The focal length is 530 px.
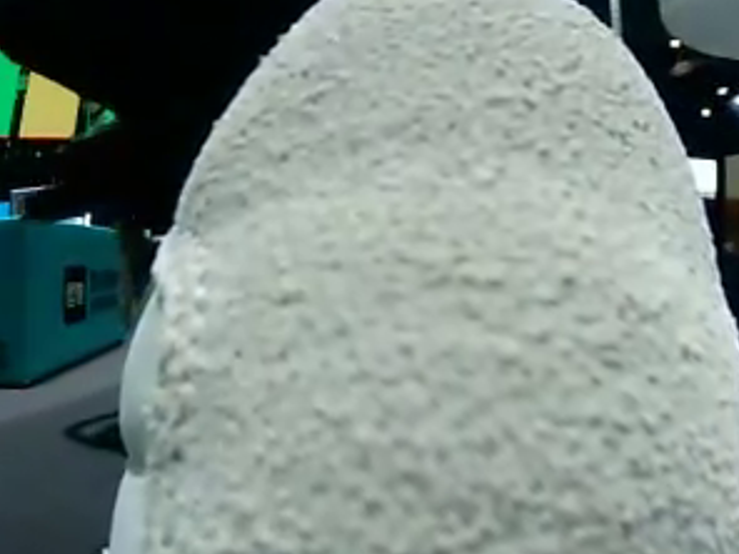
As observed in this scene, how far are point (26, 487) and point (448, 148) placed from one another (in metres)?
0.239

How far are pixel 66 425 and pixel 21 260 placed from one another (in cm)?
16.1

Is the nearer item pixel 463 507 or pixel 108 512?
pixel 463 507

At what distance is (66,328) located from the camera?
17.64 inches

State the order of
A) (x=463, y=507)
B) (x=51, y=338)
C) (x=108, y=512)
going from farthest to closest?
(x=51, y=338) > (x=108, y=512) > (x=463, y=507)

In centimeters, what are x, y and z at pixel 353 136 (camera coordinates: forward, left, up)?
(6.2, 0.2, 1.7)

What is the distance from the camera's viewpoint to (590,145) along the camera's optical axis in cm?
6.1

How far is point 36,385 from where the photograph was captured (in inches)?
14.96

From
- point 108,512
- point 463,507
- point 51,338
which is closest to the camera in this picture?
point 463,507

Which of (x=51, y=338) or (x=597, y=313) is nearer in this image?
(x=597, y=313)

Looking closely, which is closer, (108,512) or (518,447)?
(518,447)

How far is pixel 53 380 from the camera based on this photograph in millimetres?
406

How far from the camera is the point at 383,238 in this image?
5.5 cm

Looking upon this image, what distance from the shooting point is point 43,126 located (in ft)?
15.262

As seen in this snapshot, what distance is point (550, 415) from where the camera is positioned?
0.046 m

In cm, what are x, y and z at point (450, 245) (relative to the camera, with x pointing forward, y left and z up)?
(5.3, -0.8, 0.3)

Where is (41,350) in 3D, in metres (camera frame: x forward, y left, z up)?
(0.394, 0.286, -0.049)

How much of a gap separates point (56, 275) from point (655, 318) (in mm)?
488

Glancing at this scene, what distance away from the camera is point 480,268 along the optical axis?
5.2 centimetres

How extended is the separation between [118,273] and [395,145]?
24.26 inches

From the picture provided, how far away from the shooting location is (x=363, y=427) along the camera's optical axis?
46 millimetres

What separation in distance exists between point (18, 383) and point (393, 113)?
0.432 m
